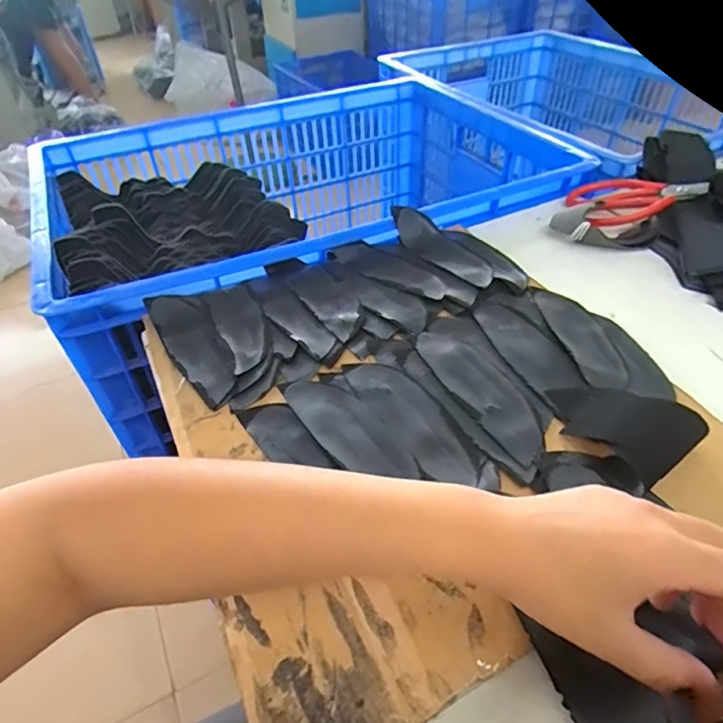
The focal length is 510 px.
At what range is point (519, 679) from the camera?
258mm

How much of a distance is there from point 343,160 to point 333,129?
6.4cm

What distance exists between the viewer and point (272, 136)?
2.941ft

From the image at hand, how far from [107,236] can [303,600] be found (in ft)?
1.455

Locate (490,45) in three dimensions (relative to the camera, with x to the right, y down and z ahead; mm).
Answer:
(298, -729, 1173)

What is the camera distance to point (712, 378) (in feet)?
1.313

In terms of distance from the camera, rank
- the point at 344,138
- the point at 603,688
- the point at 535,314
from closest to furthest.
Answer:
the point at 603,688 < the point at 535,314 < the point at 344,138

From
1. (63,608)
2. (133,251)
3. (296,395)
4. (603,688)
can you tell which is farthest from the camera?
(133,251)

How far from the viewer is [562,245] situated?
1.822 feet

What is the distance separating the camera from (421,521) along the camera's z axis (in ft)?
0.763

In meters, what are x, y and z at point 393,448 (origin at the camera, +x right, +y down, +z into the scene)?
(0.022, 0.061, 0.352)

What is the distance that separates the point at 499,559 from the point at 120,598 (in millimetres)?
175

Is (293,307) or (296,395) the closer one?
(296,395)

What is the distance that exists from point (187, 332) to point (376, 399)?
190mm

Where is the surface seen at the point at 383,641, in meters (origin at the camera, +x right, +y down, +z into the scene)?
(0.012, 0.148, 0.270)

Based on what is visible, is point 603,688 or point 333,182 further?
point 333,182

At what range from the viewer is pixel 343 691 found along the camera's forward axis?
0.827ft

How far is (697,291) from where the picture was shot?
18.92 inches

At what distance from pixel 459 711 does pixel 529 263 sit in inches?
16.00

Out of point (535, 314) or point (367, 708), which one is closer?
point (367, 708)

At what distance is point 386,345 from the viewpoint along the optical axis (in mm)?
435

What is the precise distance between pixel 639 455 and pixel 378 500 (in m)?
0.190

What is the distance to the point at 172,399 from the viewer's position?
15.70 inches
